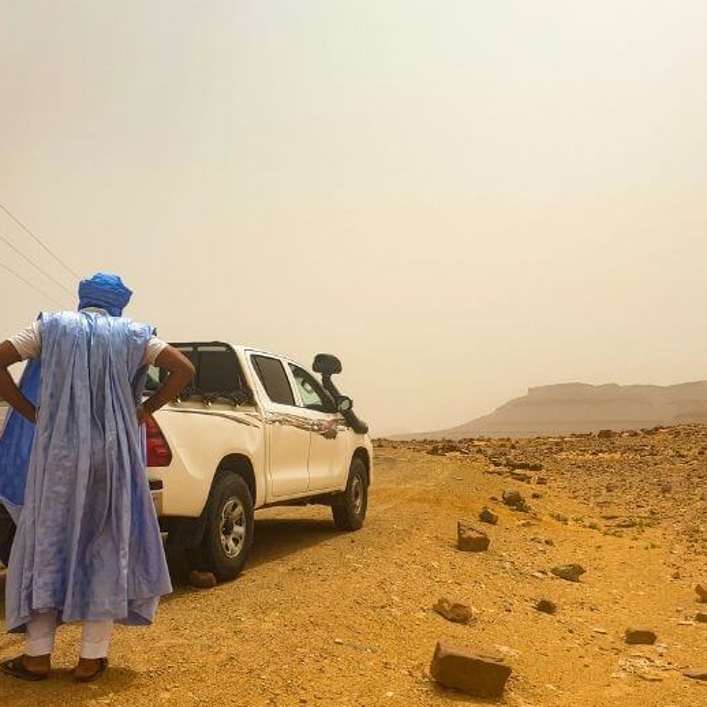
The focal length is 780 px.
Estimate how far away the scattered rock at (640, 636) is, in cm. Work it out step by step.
Endpoints: (623, 636), (657, 637)
Real size ≈ 25.7 cm
Size in pixels = √((657 − 623)² + (637 − 636)²) = 34 px
Depth = focal length × real size ÷ size in pixels = 780 × 25.7 ÷ 34 = 589.6 cm
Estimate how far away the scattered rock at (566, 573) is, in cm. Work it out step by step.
Endpoints: (551, 572), (585, 572)
Real size ≈ 36.4 cm
Size in pixels = 585 − 551 = 34 px
Depth = focal length × real size ÷ size in pixels = 780 × 36.4 ÷ 34 = 835.1 cm
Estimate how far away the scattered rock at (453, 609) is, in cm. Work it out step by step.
Endpoints: (432, 606), (474, 617)
Real size ≈ 34.2 cm
Size in pixels = √((474 − 432)² + (617 − 606)²) = 43 px
Depth = focal length × real size ÷ size in pixels = 780 × 34.2 ÷ 43 = 620.4 cm
